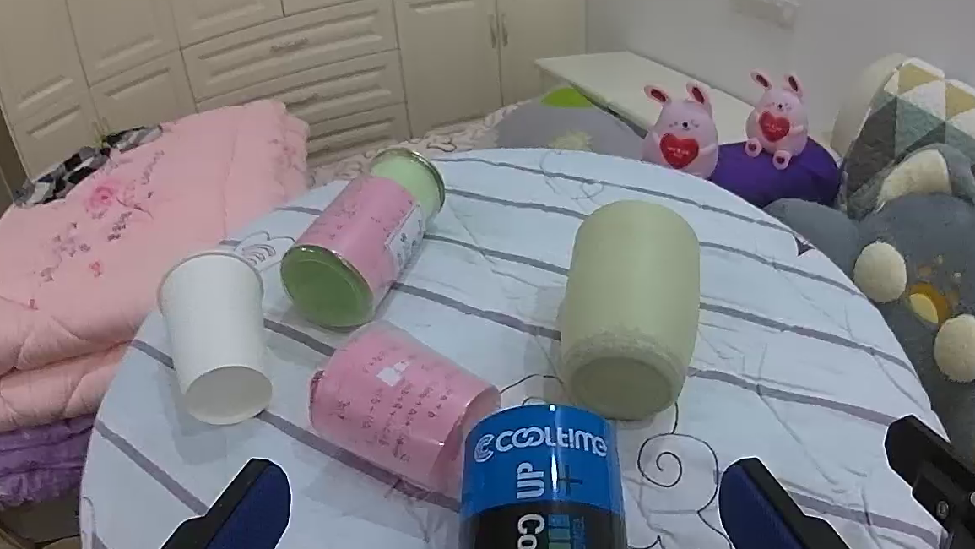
Q: Tell me whether the pink cup near (401,404) needs to go down or up in the image to reach the pale green cylinder.
A: up
Q: Is a gripper opening of 3 centimeters too small to fit around the pink-and-green canister?
A: yes
Q: Which way, right or left, should the white paper cup near (215,341) be shifted to be centred horizontally in the image?
A: right
Q: Camera directions only: what left/right, up/down and forward/back move takes the pale green cylinder near (631,316) to the white paper cup near (215,341)? [centimeters] Count right and up and forward as positive.
A: -21.1, -1.4, 1.3
Q: Horizontally in the photo, is the path from the pink cup near (401,404) to the white paper cup near (215,341) to the right or to the left?
A: left
